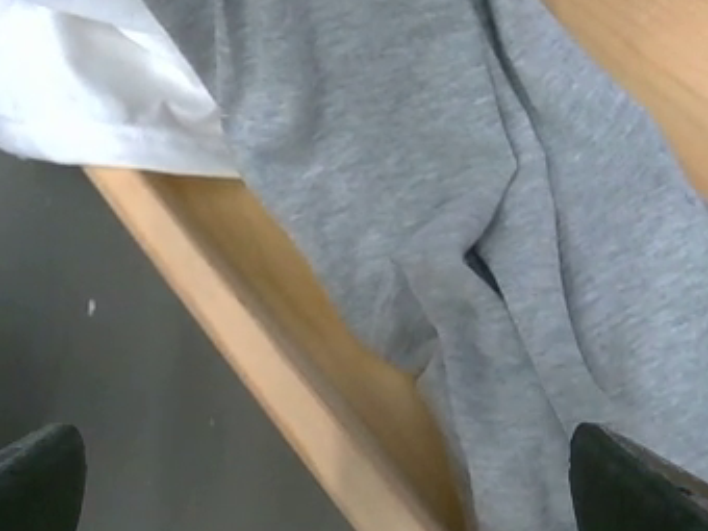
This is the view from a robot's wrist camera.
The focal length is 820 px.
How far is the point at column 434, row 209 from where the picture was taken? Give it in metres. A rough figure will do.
0.28 metres
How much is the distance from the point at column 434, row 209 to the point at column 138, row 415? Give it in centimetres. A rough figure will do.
14 centimetres
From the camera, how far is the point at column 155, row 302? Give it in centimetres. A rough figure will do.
34 centimetres
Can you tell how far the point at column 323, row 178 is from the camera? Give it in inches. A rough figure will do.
11 inches
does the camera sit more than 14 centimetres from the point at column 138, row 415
Yes
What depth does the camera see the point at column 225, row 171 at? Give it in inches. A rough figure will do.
12 inches
